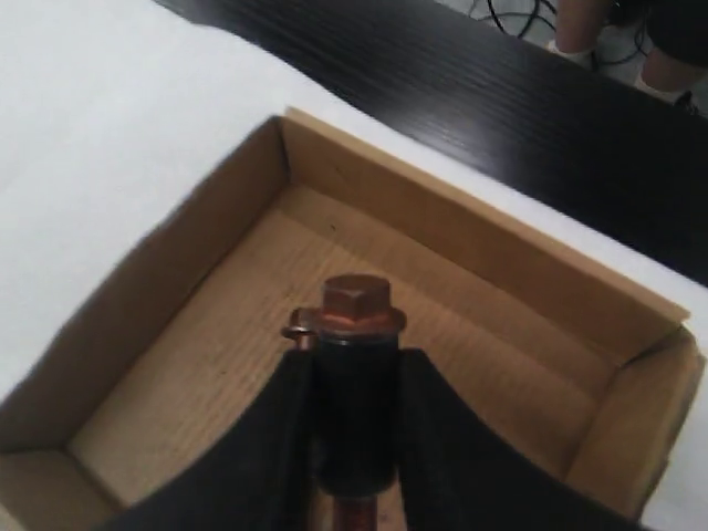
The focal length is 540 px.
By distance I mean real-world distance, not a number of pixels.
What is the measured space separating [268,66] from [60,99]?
103 millimetres

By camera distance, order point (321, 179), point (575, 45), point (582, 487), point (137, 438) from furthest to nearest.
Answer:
point (575, 45) > point (321, 179) > point (137, 438) > point (582, 487)

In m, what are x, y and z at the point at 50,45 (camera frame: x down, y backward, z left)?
(-0.102, -0.285, 0.160)

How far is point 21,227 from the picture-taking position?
0.23 meters

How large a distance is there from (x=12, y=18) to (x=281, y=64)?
0.16m

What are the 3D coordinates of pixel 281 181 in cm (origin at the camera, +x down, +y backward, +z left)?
(-2.5, -23.3, 3.2)

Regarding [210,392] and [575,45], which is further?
[575,45]

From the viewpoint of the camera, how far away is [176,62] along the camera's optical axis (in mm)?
272

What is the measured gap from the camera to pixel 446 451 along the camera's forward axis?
78 mm

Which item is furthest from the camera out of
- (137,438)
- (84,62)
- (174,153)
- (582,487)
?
(84,62)

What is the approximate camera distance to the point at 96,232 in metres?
0.23

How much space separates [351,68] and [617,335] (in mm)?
171

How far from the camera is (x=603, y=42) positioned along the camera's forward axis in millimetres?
1180

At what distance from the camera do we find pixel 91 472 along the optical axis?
18.7cm

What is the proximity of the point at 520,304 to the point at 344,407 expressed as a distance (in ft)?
0.39

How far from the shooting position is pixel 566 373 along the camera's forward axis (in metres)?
0.19

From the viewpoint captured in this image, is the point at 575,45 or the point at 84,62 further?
the point at 575,45

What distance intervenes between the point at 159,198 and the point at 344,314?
0.520ft

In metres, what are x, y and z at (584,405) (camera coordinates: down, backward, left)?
(0.057, -0.188, -0.079)

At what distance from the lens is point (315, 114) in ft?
0.82

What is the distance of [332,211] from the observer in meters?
0.23

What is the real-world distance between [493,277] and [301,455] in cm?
12.4

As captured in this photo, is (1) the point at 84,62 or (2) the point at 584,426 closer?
(2) the point at 584,426
